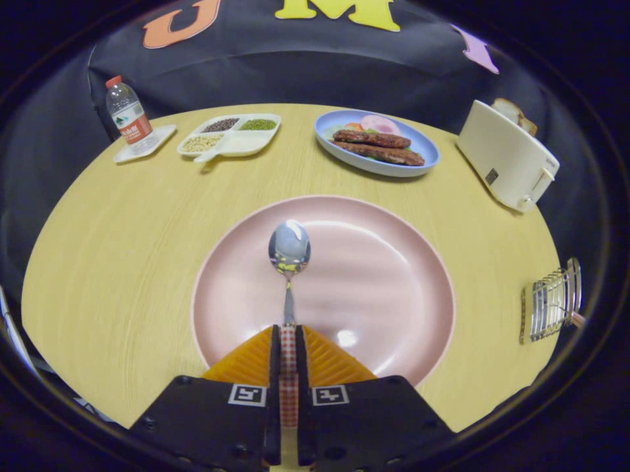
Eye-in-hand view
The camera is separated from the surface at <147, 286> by 15 cm.
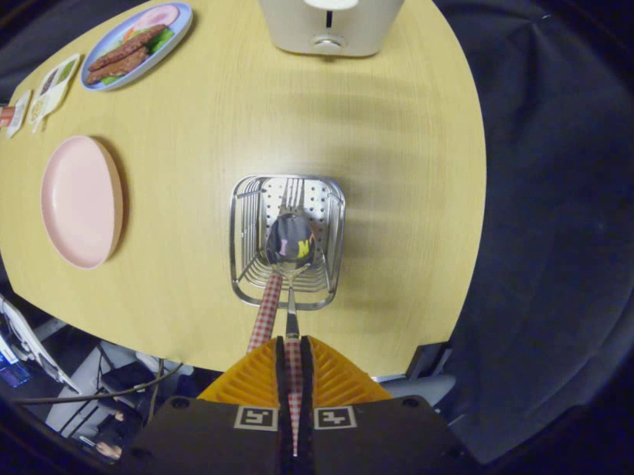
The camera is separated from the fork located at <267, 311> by 15 cm.
